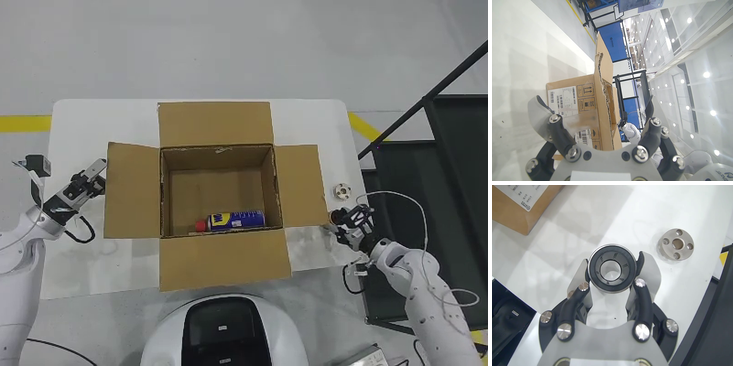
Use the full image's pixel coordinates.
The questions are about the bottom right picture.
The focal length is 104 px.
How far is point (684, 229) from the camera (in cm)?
19.6
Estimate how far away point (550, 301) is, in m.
0.192
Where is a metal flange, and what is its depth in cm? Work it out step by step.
Location: (676, 244)
Opposite edges: (676, 228), (676, 260)
Size in the image = 260 - 228 = 32 px
Actual size ≈ 5.5 cm
Depth = focal length × actual size / size in the image = 104 × 5.5 / 32 = 17.9 cm
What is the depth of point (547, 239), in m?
0.208
